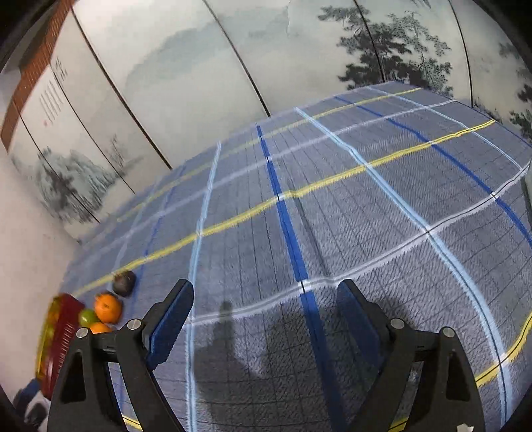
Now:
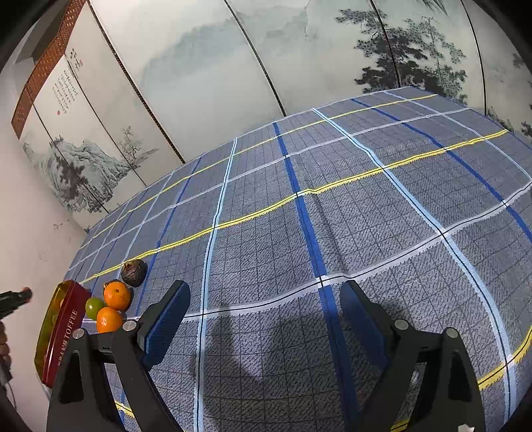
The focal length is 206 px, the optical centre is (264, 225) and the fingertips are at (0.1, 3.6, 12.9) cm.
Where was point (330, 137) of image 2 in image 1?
[312, 136]
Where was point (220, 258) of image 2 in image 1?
[205, 265]
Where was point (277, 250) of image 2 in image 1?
[260, 255]
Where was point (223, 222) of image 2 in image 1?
[207, 228]
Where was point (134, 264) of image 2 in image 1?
[123, 275]
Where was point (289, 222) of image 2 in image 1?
[271, 226]
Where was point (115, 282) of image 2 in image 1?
[106, 294]
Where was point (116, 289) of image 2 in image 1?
[105, 304]
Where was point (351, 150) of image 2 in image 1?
[333, 148]
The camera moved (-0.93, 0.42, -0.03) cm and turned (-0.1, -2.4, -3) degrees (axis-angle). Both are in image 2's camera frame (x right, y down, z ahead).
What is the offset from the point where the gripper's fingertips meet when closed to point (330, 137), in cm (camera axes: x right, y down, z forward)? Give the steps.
Same point in image 1: (312, 136)
Lens distortion: too large to triangulate
Depth by eye ≈ 29.3 cm
Right of the camera ≈ 10.4 cm
Down from the camera ≈ -14.2 cm
Offset = (right, down, depth) − fingertips = (10.4, -14.2, 29.3) − (0.1, 3.6, 12.9) = (10.3, -17.8, 16.4) cm
Between the fingers? no
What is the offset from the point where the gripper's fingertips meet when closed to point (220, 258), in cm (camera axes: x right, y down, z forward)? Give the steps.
Same point in image 1: (205, 265)
Lens distortion: small
Without the rotation = (205, 265) rotated by (0.1, 2.4, 3) degrees = (212, 261)
Parallax in x = 212 − 220 = -8 px, too small to triangulate
Depth by eye ≈ 20.1 cm
Right of the camera = (x − centre x) × depth ÷ focal length = (220 − 264) × 20.1 ÷ 206 = -4.3 cm
Down from the camera = (y − centre y) × depth ÷ focal length = (258 − 225) × 20.1 ÷ 206 = 3.2 cm
Offset = (right, down, depth) − fingertips = (-4.3, 3.2, 20.1) − (0.1, 3.6, 12.9) = (-4.4, -0.4, 7.2) cm
Between the fingers? no
